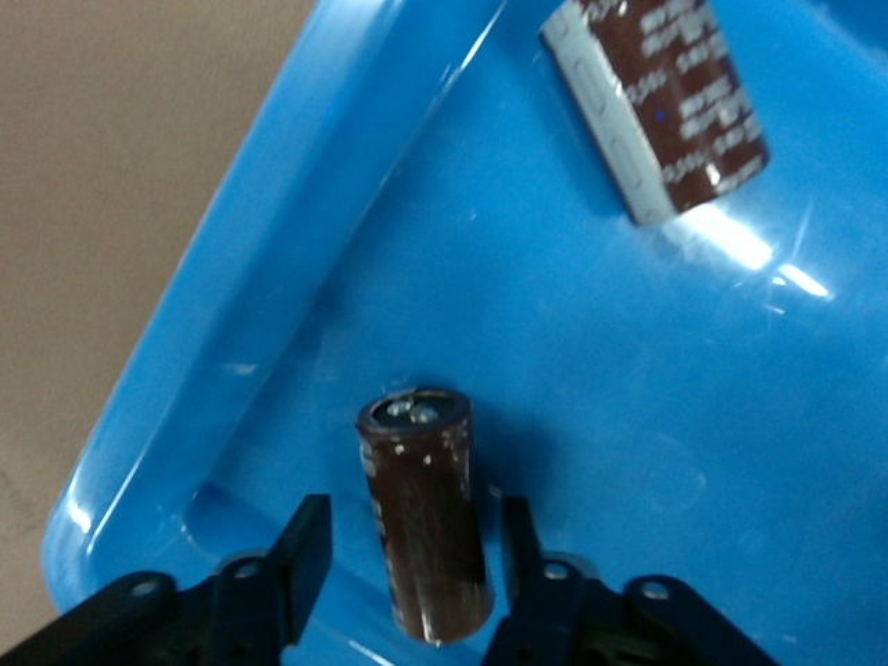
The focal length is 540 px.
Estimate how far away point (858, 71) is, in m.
0.116
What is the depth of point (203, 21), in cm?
12.9
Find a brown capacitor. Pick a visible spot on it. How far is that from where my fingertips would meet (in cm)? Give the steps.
Where the fingertips would meet: pixel (414, 542), depth ≈ 16.4 cm
Brown capacitor: pixel (416, 472), depth ≈ 12.2 cm
Ahead = object depth - fingertip depth = 12.2 - 16.4 = -4.2 cm
Right of the fingertips ≈ 0.3 cm
Down from the fingertips ≈ -3.2 cm
Straight-line distance = √(ahead² + right² + down²) = √((-4.2)² + 0.3² + (-3.2)²) = 5.3 cm
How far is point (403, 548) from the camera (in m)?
0.130
